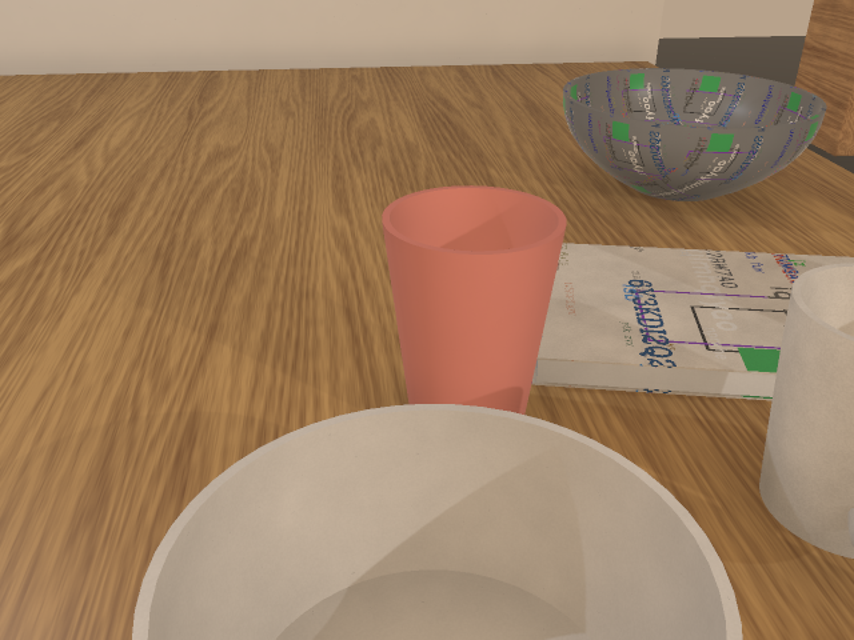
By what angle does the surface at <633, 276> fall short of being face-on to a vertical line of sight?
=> 0°
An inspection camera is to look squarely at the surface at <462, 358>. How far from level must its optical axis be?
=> 6°
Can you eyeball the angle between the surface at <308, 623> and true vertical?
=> 90°
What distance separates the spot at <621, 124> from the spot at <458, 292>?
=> 30.1 cm
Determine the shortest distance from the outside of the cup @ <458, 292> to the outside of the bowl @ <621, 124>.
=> 22.8 cm
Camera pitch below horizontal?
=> 29°
